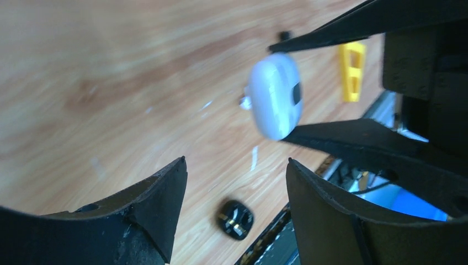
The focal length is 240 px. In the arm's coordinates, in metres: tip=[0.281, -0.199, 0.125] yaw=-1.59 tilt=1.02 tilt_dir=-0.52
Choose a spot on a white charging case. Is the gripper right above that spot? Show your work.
White charging case: pixel (274, 92)
Spot straight below the gripper: (160, 145)
Offset right in the image ≈ 0.011 m
Offset up in the image ≈ 0.042 m
Image right, in the arm's axes = (cos(yaw), sin(yaw)) = (cos(-1.59), sin(-1.59)) = (-0.019, -1.000)
Image up, in the arm's axes = (-sin(yaw), cos(yaw)) = (1.000, -0.019)
Move = offset right × image right + offset up × image up = 0.011 × (-0.019, -1.000) + 0.042 × (1.000, -0.019) = (0.042, -0.012) m
New position = tip + move = (0.281, -0.199) + (0.042, -0.012) = (0.323, -0.211) m
Length of the move = √(0.042² + (-0.012)²) = 0.044 m
Lined up (within 0.02 m)? 0.044 ≥ 0.02, so no
